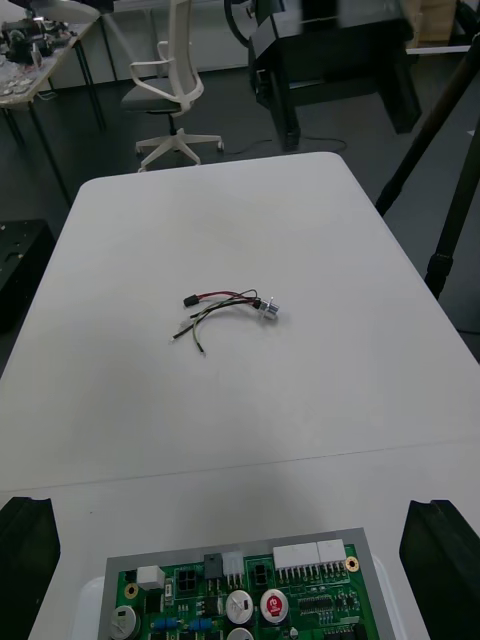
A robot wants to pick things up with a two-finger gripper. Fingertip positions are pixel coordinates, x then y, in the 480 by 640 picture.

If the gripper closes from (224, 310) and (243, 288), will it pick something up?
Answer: No

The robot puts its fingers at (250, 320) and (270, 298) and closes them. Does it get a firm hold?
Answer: Yes

